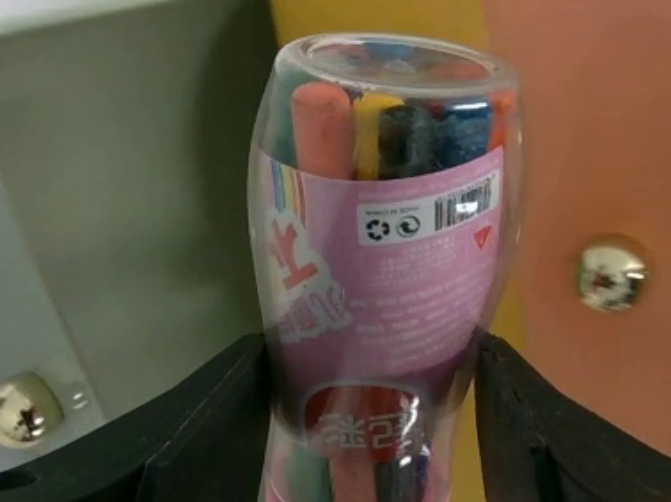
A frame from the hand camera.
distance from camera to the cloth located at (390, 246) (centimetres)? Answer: not in this picture
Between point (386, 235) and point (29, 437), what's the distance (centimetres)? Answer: 15.8 centimetres
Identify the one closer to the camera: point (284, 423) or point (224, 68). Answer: point (284, 423)
